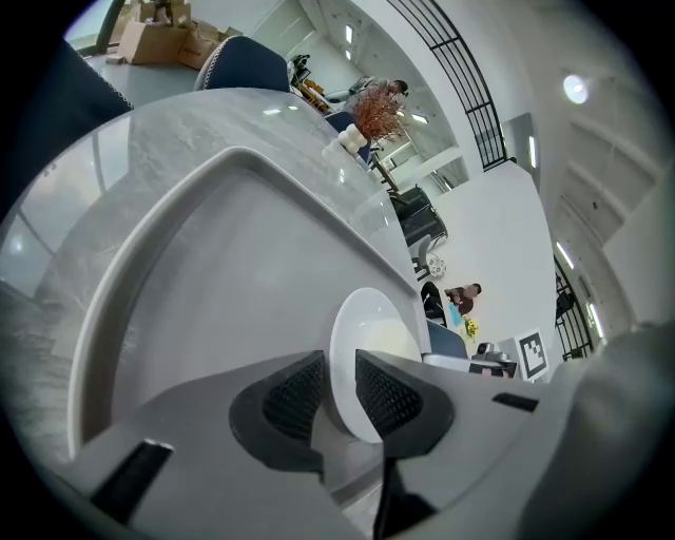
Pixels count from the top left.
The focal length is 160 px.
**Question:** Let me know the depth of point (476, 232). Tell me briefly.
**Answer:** It's roughly 95.2 inches from the lens.

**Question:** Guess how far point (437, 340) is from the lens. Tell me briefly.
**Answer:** Approximately 20.6 inches.

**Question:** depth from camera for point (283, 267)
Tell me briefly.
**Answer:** Around 4.8 inches.

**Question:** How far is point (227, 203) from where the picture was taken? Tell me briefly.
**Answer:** Looks like 3.9 inches.

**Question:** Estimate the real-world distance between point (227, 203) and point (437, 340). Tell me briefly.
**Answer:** About 27.5 inches.

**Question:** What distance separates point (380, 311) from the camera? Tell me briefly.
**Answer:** 7.2 inches, roughly.

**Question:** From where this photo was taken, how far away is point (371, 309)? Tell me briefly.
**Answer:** 6.8 inches.

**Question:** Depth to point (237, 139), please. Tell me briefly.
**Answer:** Somewhere near 5.5 inches.

